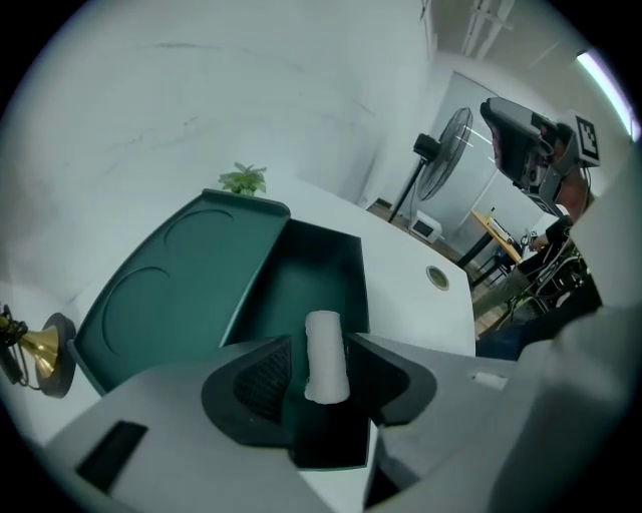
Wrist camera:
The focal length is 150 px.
Check whether the camera can see a white roll. Write 1 for yes and 0 for no.
Answer: 1
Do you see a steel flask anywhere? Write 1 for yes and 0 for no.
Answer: 0
